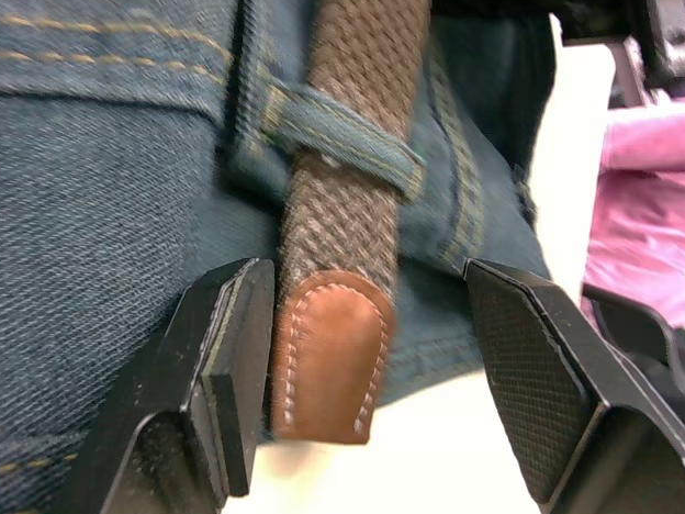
What's the depth of the surface at (295, 57) in this frame (cm)? Leave out the unit. 10.3
Could you work out the distance between the surface at (18, 198) and the surface at (431, 92) (cm)? Leave out the unit. 13.3
Tell me how far into the scene the surface at (431, 92) sits, measured from the camera. (Unit: cm) Leave out the unit. 15.7
Is the surface at (344, 145) more in the foreground than the surface at (18, 198)? no
